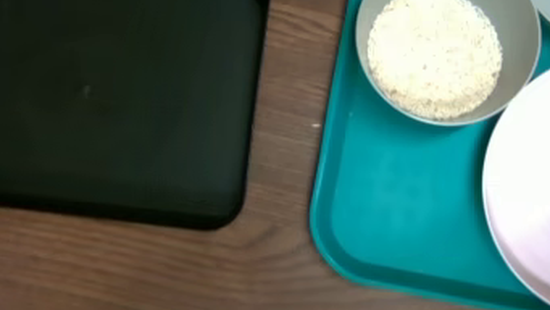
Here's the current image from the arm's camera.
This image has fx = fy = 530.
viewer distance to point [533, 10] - 0.334 metres.
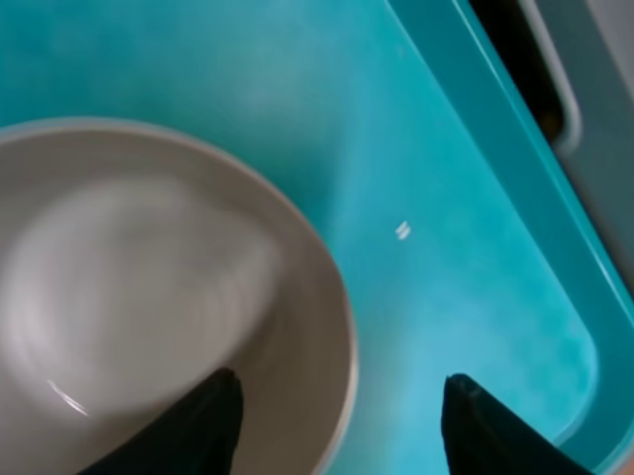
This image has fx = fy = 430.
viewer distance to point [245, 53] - 0.143 metres.
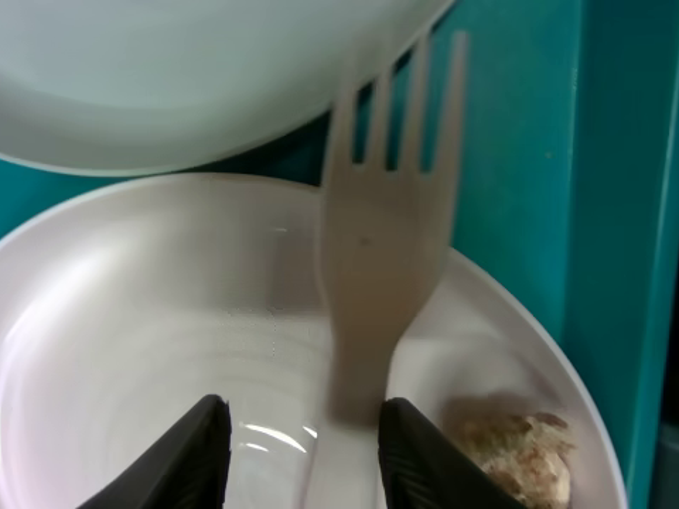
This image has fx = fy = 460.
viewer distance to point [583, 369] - 0.115 metres.
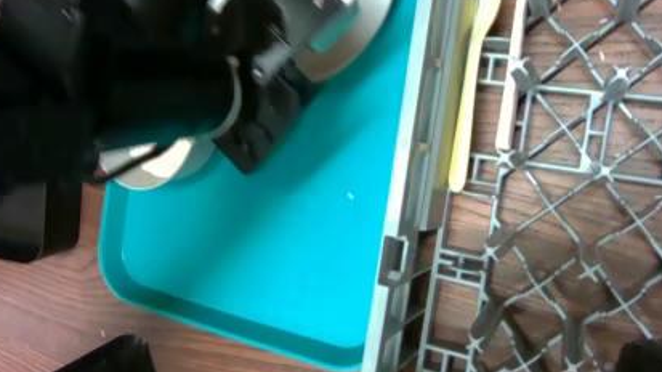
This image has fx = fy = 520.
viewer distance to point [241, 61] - 0.308 metres.
